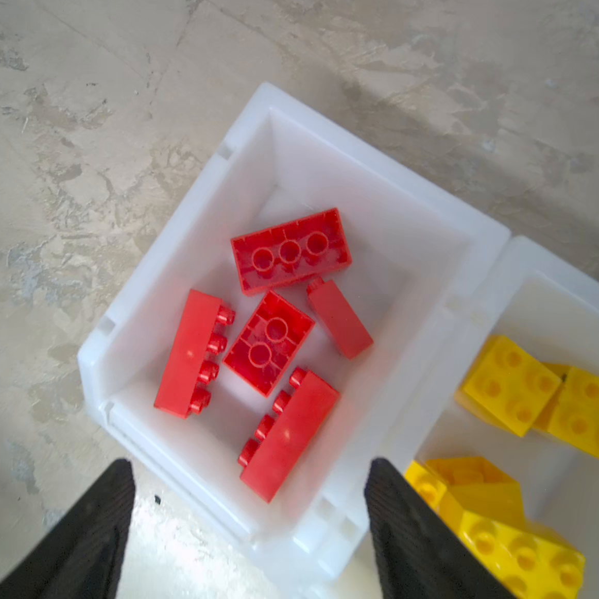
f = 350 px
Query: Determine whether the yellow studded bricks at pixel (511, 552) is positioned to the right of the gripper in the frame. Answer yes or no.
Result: Yes
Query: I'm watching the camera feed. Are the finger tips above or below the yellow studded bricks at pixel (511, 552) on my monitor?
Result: Above
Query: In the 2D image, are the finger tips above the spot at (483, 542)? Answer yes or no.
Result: Yes
